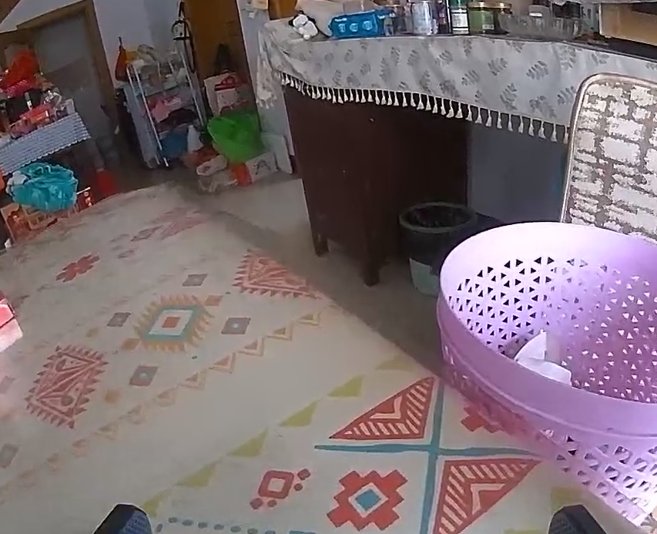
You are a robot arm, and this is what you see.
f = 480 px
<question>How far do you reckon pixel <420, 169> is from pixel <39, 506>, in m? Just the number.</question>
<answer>1.62</answer>
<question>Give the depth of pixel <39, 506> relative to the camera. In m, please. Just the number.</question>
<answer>0.21</answer>
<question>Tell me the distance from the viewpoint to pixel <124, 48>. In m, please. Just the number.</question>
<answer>4.25</answer>
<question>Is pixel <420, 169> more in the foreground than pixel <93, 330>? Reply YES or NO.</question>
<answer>NO</answer>
